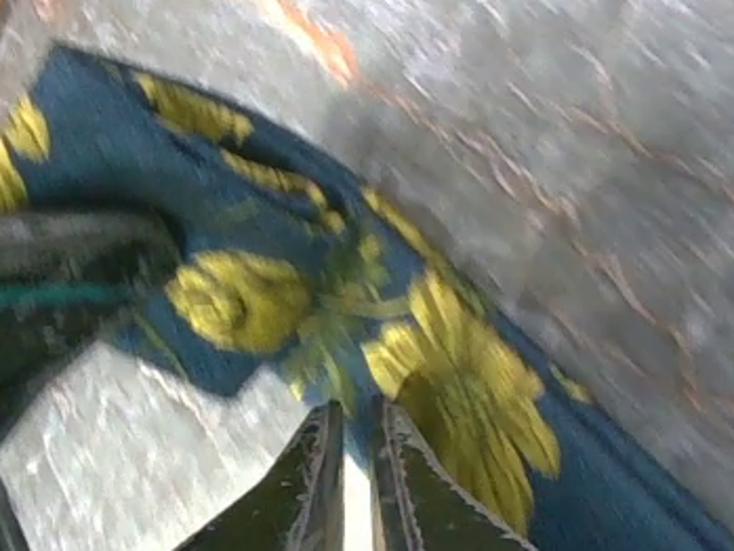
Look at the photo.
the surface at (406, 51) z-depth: 15.6 centimeters
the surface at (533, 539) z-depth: 13.8 centimeters
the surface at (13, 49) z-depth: 23.9 centimeters
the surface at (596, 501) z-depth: 13.2 centimeters
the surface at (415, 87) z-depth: 15.5 centimeters
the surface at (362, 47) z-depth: 16.2 centimeters
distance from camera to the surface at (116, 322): 13.4 centimeters
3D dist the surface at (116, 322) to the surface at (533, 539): 7.1 centimeters
